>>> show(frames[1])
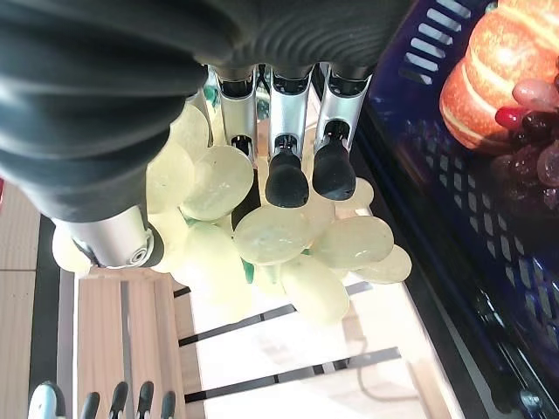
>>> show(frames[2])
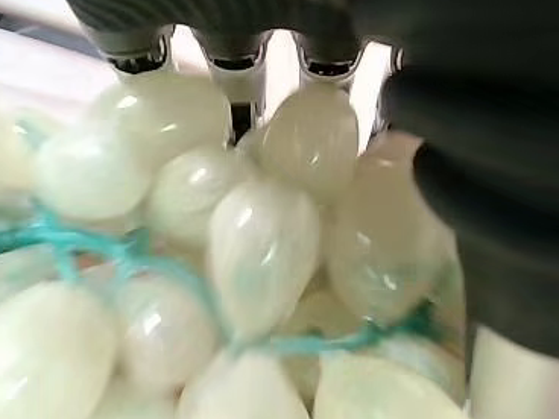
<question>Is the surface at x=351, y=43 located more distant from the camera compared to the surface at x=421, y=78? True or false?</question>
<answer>true</answer>
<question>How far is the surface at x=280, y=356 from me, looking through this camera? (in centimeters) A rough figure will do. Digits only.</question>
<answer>9</answer>
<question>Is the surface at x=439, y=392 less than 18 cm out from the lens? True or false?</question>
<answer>true</answer>
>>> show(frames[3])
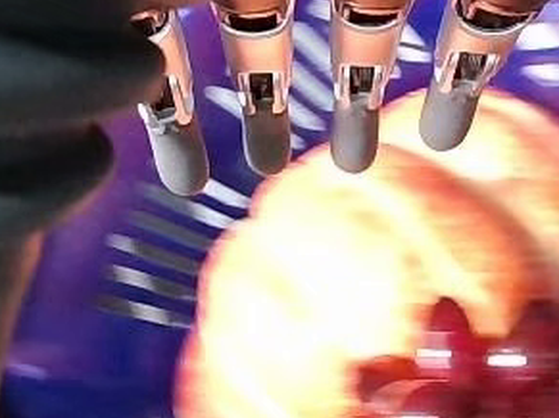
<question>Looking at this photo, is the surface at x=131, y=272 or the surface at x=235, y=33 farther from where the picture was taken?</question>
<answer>surface at x=131, y=272</answer>
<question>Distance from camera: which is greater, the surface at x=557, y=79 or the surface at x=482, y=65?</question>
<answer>surface at x=557, y=79</answer>
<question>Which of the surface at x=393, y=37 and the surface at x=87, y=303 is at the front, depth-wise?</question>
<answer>surface at x=393, y=37</answer>
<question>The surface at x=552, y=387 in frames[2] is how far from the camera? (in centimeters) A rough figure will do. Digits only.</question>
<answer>6</answer>
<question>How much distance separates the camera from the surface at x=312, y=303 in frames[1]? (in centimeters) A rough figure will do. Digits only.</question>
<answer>13</answer>
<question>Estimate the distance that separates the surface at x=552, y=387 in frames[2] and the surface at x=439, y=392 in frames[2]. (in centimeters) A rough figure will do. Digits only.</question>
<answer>2</answer>
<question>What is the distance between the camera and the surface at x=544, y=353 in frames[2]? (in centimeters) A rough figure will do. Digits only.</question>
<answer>6</answer>
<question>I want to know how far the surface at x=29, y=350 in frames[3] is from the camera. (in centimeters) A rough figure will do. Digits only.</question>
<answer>25</answer>
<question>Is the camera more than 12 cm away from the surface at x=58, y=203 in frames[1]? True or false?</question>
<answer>false</answer>
